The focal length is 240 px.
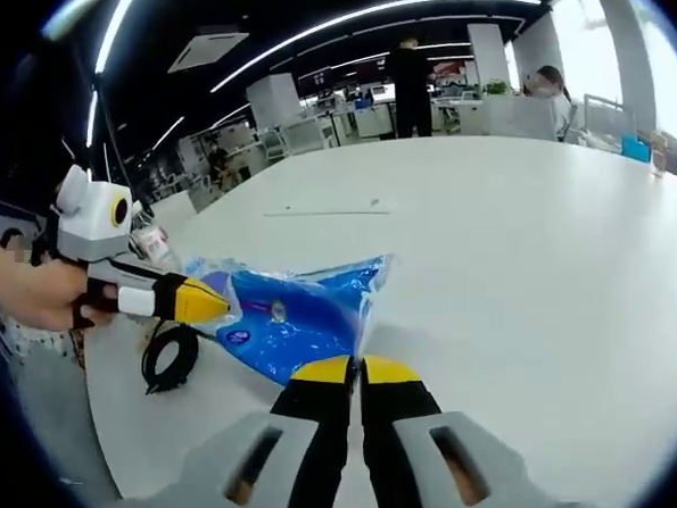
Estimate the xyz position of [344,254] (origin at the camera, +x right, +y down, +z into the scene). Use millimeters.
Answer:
(8, 0, 316)

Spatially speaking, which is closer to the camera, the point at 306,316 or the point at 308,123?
the point at 306,316

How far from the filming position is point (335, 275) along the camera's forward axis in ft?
0.522

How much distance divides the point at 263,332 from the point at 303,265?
0.162m

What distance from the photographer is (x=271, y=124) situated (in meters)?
4.752

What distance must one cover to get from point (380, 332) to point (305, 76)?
3860 millimetres

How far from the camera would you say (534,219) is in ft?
0.826

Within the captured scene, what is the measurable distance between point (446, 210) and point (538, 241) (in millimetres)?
149

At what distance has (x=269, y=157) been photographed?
3.822 metres

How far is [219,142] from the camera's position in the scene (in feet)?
15.551

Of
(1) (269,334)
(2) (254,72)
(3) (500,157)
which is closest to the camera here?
(1) (269,334)

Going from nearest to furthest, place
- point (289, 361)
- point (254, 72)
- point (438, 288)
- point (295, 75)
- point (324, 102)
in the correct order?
point (289, 361) < point (438, 288) < point (324, 102) < point (254, 72) < point (295, 75)

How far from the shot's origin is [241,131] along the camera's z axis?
4.796 m

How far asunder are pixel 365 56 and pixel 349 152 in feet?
16.470

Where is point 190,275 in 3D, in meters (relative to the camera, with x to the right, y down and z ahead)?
(-0.260, 0.038, 0.362)

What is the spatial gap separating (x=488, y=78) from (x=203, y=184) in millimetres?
6412

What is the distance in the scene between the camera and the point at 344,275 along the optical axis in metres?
0.157

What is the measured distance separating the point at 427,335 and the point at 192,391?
0.244 metres

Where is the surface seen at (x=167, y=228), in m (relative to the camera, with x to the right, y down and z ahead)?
(-1.461, -0.206, 1.659)

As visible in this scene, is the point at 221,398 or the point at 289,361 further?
the point at 221,398

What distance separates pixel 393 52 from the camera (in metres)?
1.773

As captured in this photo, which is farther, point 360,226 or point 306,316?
point 360,226

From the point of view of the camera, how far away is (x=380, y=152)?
0.725 metres
